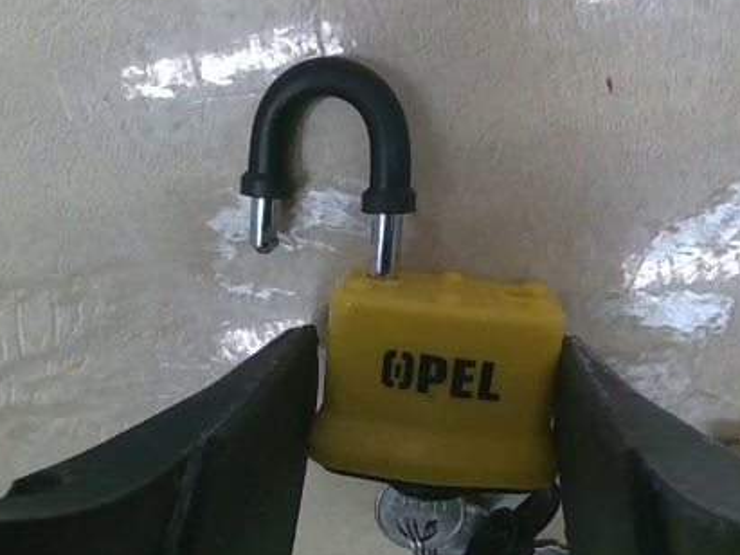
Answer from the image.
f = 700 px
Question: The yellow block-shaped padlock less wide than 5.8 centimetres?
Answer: yes

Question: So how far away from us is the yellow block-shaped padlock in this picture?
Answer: 13.0 centimetres

